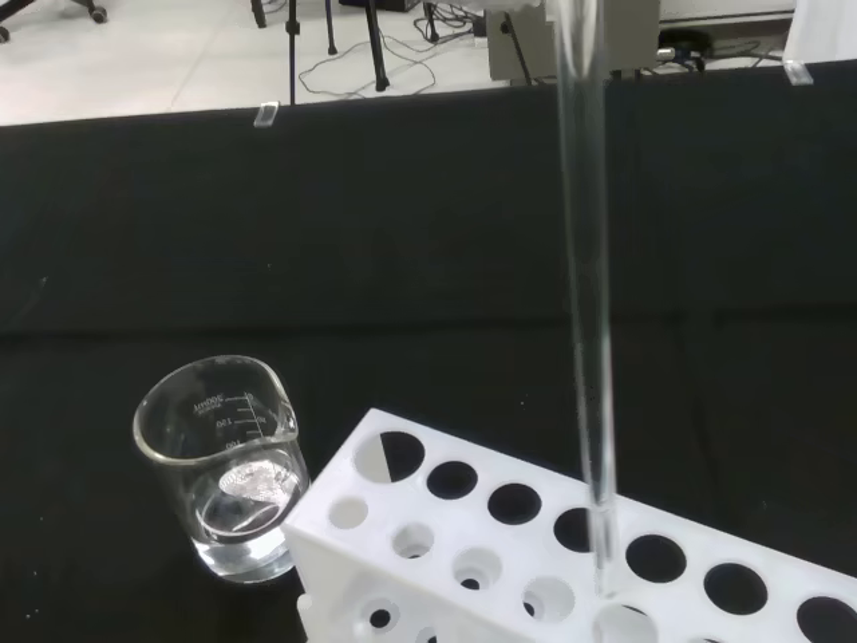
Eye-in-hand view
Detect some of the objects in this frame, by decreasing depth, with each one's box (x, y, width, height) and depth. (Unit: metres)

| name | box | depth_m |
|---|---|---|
| clear glass beaker | [133, 355, 176, 228] | 0.428 |
| white test tube rack | [287, 410, 570, 233] | 0.327 |

